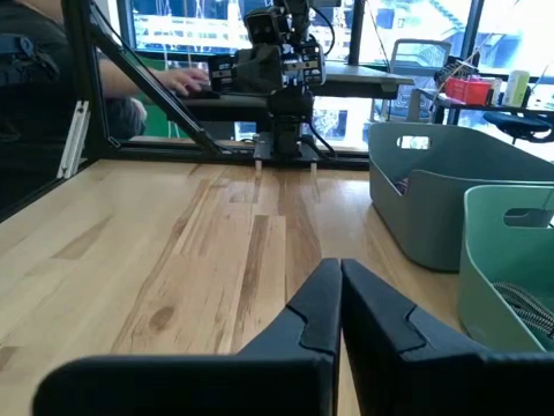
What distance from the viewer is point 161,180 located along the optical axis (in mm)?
645

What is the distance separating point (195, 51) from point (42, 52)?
2901mm

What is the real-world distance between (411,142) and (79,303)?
0.509m

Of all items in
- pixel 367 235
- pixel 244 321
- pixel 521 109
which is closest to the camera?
pixel 244 321

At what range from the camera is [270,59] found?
517 mm

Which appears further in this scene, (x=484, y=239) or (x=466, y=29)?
(x=466, y=29)

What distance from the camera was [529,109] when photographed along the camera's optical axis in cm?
210.9

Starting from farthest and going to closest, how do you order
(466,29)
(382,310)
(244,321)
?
(466,29) > (244,321) > (382,310)

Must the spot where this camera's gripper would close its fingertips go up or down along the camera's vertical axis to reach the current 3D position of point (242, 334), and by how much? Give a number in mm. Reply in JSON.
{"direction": "down", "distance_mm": 89}

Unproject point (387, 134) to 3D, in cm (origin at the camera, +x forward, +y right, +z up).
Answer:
(58.5, 17.8, 11.7)

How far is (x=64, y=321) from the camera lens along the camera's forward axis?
332 millimetres

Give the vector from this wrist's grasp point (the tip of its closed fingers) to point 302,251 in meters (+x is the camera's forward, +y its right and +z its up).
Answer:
(0.340, 0.012, -0.033)

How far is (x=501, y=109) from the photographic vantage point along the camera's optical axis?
213.4cm

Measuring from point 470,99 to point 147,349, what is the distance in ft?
7.845

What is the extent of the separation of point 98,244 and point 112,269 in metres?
0.062

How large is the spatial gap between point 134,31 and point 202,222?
11.549ft

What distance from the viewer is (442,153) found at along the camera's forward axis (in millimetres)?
598

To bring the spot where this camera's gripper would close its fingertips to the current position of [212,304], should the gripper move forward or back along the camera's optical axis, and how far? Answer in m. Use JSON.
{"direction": "forward", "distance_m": 0.249}

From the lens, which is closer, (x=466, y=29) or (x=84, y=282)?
(x=84, y=282)

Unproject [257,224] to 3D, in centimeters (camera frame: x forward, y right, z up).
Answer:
(50.9, -2.4, -2.3)

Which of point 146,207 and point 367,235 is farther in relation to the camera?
point 146,207

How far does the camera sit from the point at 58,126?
0.785 meters

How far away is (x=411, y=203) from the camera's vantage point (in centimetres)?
39.5

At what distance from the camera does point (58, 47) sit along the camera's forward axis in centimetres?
77.2

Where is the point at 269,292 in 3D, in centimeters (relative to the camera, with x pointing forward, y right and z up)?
(37.4, -0.6, -8.5)

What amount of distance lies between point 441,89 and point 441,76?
0.173 metres

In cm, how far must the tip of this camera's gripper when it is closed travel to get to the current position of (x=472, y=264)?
22.7
